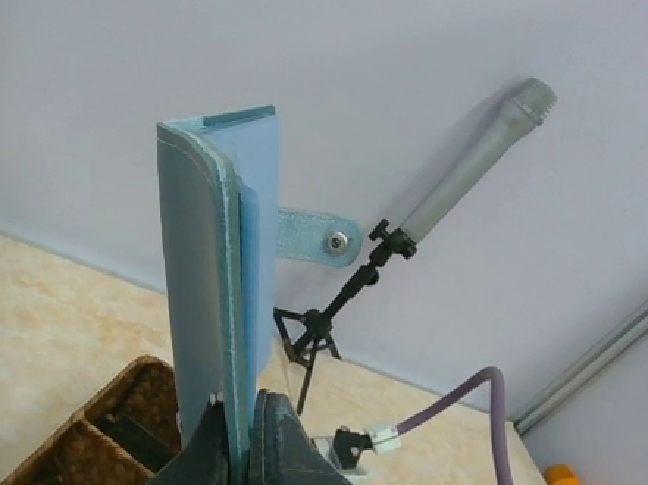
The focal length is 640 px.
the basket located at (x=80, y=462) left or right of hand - Left.
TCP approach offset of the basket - 14 cm.
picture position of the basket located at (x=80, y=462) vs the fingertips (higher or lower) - Lower.
